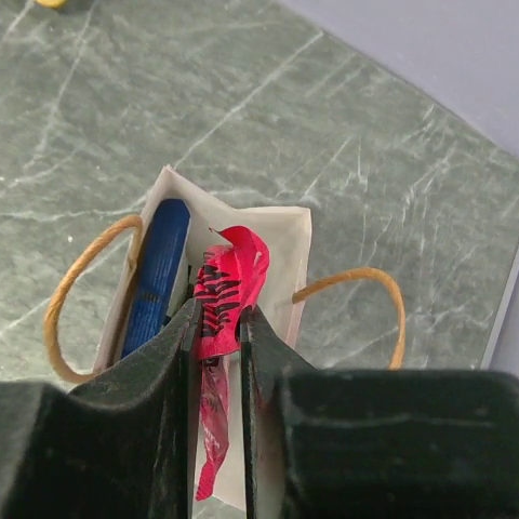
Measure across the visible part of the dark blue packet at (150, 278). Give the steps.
Physical size ≈ 1.9 cm
Edges: (139, 276), (173, 283)
Size in pixels = √((173 - 139)² + (283 - 276)²) = 35 px
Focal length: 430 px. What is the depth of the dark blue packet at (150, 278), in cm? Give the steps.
Distance = focal length · physical size / size in pixels = 430 · 1.9 / 35 = 23.3 cm
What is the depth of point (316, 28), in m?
0.500
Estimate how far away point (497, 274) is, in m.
0.492
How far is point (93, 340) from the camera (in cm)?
38.4
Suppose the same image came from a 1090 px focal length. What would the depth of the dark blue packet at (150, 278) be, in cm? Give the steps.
Distance = focal length · physical size / size in pixels = 1090 · 1.9 / 35 = 59.2 cm
